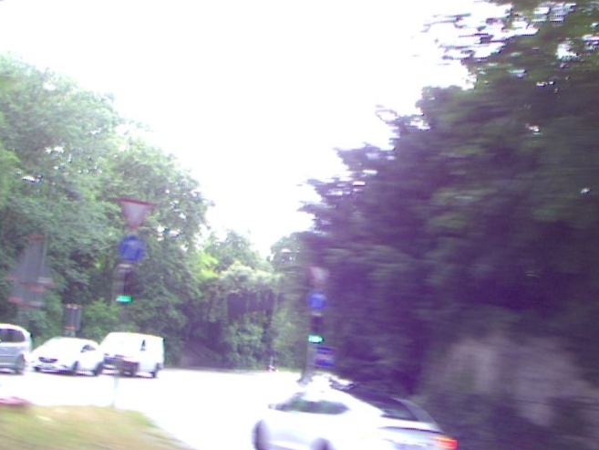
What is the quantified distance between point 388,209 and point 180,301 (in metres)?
51.8

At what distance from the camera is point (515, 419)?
1694 cm

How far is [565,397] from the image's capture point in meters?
17.1

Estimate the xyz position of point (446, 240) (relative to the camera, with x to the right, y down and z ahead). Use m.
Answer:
(2.89, 0.32, 17.81)

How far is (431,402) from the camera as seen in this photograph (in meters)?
18.4

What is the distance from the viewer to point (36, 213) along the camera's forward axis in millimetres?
55096

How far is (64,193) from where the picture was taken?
6875cm

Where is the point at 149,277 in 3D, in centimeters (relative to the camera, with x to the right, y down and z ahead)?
(-1172, 396, 7053)

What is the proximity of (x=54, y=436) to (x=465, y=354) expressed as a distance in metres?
8.89

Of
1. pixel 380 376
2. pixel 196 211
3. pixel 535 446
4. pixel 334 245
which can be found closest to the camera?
pixel 535 446

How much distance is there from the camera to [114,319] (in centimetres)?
6672

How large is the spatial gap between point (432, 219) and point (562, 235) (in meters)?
2.77

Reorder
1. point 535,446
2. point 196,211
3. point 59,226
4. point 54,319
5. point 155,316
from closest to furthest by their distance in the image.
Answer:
point 535,446, point 54,319, point 59,226, point 155,316, point 196,211

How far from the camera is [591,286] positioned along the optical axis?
1772 centimetres

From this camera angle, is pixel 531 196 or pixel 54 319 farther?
pixel 54 319

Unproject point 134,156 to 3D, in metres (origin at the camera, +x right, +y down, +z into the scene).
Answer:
(-13.20, -5.11, 74.13)

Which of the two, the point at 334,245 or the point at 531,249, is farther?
the point at 334,245

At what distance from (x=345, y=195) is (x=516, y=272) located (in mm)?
5344

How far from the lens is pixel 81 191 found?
216 ft

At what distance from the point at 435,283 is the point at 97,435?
26.3 ft

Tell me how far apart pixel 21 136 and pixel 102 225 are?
8.56 metres

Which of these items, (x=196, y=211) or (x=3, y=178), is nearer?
(x=3, y=178)

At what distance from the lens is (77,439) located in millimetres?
12267
